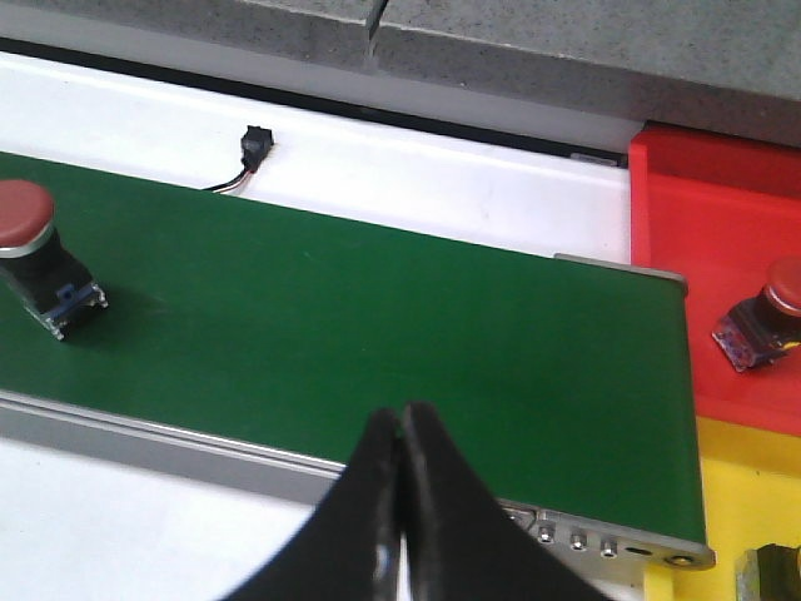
<question>Measured only along the gripper's pointing direction, how far away from the fingertips is the red button near (x=38, y=257)? Give it in millimetres. Use a full sentence.</question>
<answer>Depth-wise, along the approach, the red button near (x=38, y=257) lies in front of the fingers by 165 mm.</answer>
<question>My fingers vs the red button near (x=38, y=257): how far apart, left to right? Give it in millimetres. Use a full sentence.</question>
<answer>In the left-right direction, the red button near (x=38, y=257) is displaced from the claw by 164 mm left.</answer>
